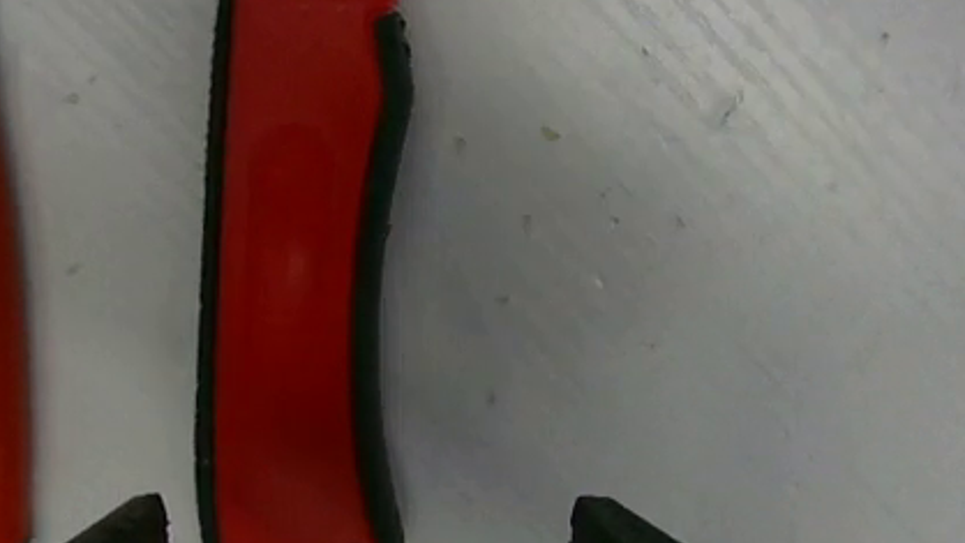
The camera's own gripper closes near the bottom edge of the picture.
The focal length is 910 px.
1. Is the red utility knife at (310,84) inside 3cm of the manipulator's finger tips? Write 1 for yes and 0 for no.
0
